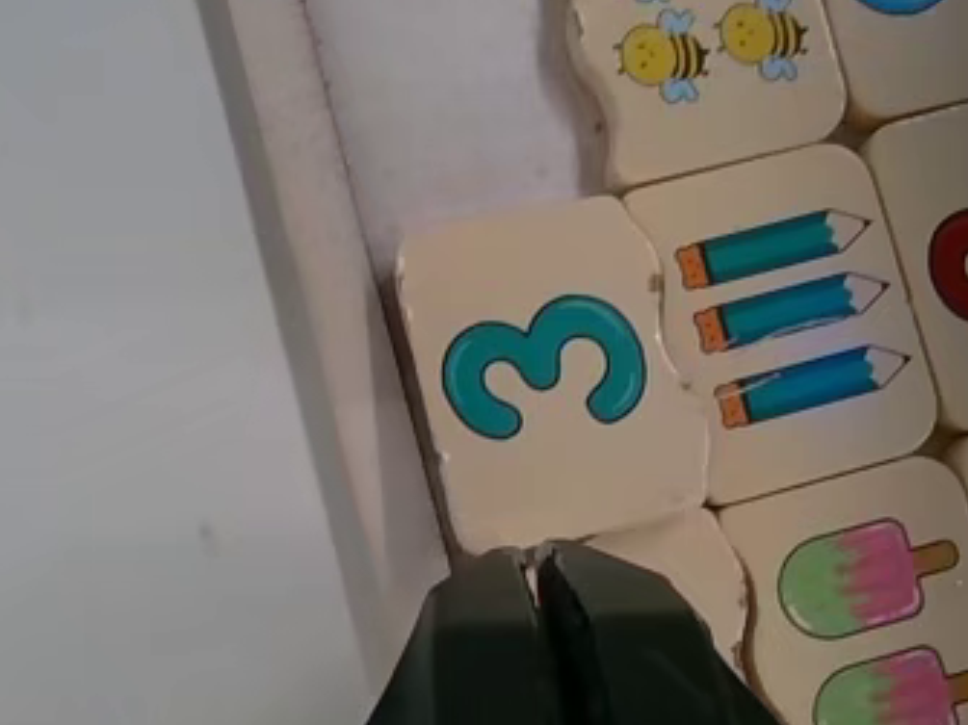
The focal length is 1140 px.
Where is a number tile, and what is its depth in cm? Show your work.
Position in the image: (564, 428)
Opposite edges: (519, 213), (590, 531)
Size in pixels = sqrt((590 - 519)^2 + (531 - 213)^2) = 326 px
Physical size: about 3.5 cm
Distance from the camera = focal length * physical size / size in pixels = 1140 * 3.5 / 326 = 12.2 cm
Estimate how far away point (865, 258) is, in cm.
12.4
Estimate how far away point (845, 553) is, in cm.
12.1
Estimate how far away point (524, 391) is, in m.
0.120
